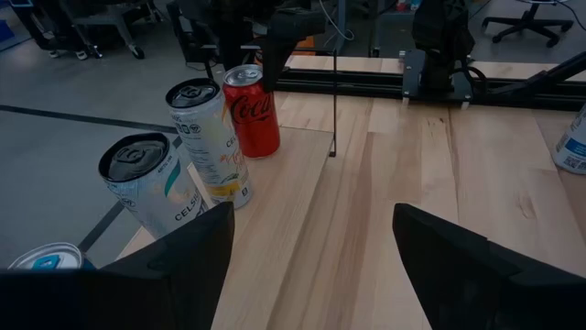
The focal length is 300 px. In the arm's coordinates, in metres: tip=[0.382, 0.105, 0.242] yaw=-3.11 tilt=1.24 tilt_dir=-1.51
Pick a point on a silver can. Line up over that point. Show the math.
Silver can: at (56, 256)
Going straight down, the gripper lands: below the image
Gap right in the image ~ -0.175 m
Gap up in the image ~ 0.040 m
Image right, in the arm's axes = (cos(yaw), sin(yaw)) = (cos(-3.11), sin(-3.11)) = (-1.000, -0.032)
Image up, in the arm's axes = (-sin(yaw), cos(yaw)) = (0.032, -1.000)
Move = gap right * image right + gap up * image up = -0.175 * (-1.000, -0.032) + 0.040 * (0.032, -1.000) = (0.176, -0.034) m
New position = tip + move = (0.382, 0.105) + (0.176, -0.034) = (0.558, 0.071) m
Distance to move = sqrt(0.176**2 + (-0.034)**2) = 0.179 m
Already lined up (within 0.02 m)? 0.179 >= 0.02, so no
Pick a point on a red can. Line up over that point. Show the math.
Red can: at (249, 102)
Going straight down, the gripper lands: below the image
Gap right in the image ~ -0.075 m
Gap up in the image ~ 0.264 m
Image right, in the arm's axes = (cos(yaw), sin(yaw)) = (cos(-3.11), sin(-3.11)) = (-1.000, -0.032)
Image up, in the arm's axes = (-sin(yaw), cos(yaw)) = (0.032, -1.000)
Move = gap right * image right + gap up * image up = -0.075 * (-1.000, -0.032) + 0.264 * (0.032, -1.000) = (0.083, -0.262) m
New position = tip + move = (0.382, 0.105) + (0.083, -0.262) = (0.465, -0.157) m
Distance to move = sqrt(0.083**2 + (-0.262)**2) = 0.275 m
Already lined up (within 0.02 m)? 0.275 >= 0.02, so no
